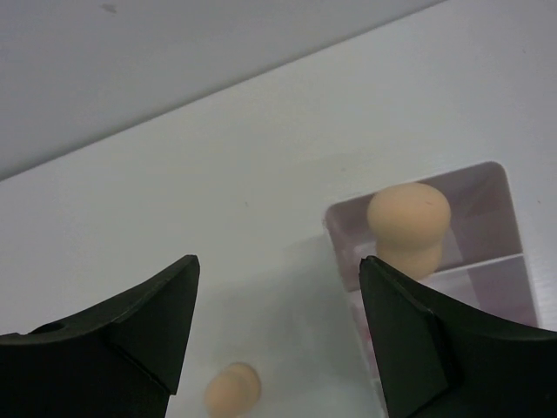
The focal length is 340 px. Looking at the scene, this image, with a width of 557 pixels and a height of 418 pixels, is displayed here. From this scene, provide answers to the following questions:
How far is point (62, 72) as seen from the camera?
0.326 meters

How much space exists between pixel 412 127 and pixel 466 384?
0.292 m

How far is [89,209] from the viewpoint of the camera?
398mm

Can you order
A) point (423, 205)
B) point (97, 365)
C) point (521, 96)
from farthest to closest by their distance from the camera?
point (521, 96), point (423, 205), point (97, 365)

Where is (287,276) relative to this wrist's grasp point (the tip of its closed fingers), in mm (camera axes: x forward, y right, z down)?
(169, 6, 37)

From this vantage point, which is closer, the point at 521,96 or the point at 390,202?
the point at 390,202

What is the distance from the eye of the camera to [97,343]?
0.068 meters

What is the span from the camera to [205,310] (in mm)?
331

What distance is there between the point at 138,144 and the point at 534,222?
0.405m

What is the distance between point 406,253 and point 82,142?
0.419m

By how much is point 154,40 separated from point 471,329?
34.6 centimetres

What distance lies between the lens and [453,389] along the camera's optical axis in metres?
0.070

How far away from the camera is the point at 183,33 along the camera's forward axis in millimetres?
315

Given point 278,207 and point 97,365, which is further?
point 278,207

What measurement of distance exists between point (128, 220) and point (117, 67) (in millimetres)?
159

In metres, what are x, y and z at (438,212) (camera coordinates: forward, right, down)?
(0.162, 0.073, 0.000)

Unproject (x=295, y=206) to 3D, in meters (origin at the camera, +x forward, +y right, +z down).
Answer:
(0.332, 0.010, -0.006)

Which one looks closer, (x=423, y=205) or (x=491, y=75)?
(x=423, y=205)

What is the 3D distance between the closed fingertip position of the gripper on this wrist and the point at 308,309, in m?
0.171

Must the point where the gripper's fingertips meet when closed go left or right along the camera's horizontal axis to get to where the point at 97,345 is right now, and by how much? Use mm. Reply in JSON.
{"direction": "left", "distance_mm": 35}

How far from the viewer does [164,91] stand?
37.6 cm

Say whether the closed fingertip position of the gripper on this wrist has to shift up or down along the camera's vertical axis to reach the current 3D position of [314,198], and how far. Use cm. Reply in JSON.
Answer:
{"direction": "up", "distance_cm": 3.5}

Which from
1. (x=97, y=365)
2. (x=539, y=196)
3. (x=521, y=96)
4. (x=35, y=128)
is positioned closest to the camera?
(x=97, y=365)

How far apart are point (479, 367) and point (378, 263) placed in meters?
0.071

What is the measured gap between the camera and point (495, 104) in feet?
1.002

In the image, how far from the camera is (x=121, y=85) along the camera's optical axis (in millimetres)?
355

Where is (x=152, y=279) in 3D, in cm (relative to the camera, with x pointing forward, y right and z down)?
(11.4, -4.4, 2.2)
